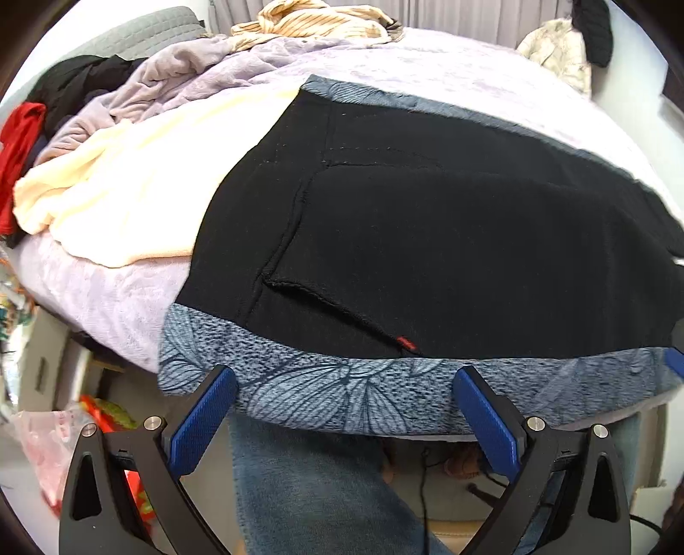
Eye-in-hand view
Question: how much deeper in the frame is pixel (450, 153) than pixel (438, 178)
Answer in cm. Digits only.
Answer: 4.2

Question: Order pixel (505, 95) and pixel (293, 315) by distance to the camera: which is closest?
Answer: pixel (293, 315)

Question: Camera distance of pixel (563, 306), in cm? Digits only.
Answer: 12.0

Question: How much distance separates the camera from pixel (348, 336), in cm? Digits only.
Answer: 13.1

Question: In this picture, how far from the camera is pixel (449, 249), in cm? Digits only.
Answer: 13.7

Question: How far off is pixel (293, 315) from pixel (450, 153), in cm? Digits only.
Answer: 18.7

